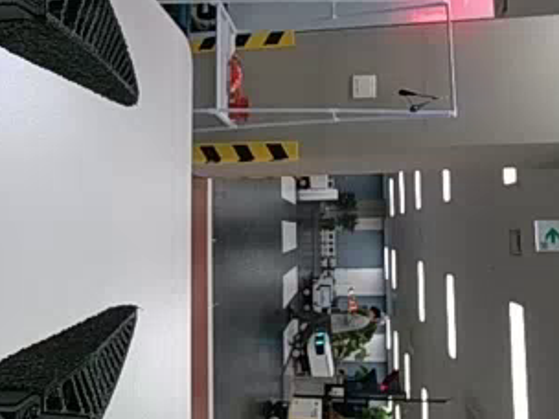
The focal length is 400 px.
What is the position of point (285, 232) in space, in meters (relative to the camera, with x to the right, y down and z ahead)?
(0.120, 0.407, 7.095)

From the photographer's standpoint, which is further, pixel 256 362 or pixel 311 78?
pixel 256 362

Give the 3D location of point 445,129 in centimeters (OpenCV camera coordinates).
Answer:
(86.2, -41.4, 201.7)

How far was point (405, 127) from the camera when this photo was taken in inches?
80.89

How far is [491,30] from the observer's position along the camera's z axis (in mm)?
2012

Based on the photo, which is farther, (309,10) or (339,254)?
(339,254)

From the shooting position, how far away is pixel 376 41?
6.939 ft

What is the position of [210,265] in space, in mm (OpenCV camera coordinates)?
(-538, 440, 3163)

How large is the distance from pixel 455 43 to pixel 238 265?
2.770 m

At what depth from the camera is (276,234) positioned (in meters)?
6.278

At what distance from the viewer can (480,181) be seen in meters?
4.681

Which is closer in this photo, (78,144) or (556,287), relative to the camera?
(78,144)

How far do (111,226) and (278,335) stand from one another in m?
6.048

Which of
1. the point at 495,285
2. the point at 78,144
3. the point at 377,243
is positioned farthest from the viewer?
the point at 377,243

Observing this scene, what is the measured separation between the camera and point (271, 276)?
5.721 meters

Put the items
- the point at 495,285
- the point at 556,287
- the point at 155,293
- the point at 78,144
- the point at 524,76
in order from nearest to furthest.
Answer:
the point at 78,144, the point at 155,293, the point at 524,76, the point at 556,287, the point at 495,285

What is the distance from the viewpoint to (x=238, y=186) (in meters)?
4.074

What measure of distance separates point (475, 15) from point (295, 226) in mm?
6546

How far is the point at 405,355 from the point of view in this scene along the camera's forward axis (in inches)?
359.37

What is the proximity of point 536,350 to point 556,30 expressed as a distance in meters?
2.706

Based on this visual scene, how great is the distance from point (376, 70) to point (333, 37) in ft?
0.992

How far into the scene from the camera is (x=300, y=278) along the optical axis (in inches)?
360.26

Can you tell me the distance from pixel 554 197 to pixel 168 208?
134.01 inches
